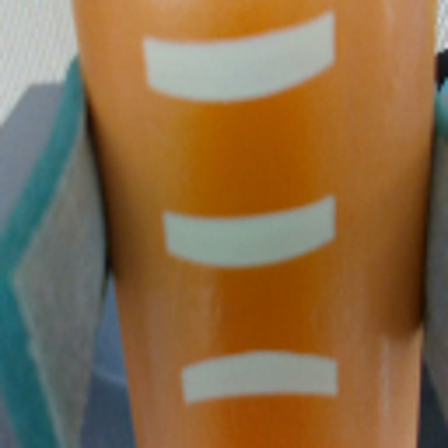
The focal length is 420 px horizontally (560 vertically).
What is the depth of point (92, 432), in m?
0.310
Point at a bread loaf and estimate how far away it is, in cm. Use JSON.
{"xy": [246, 211], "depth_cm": 6.3}
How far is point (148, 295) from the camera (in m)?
0.073
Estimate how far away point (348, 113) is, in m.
0.062
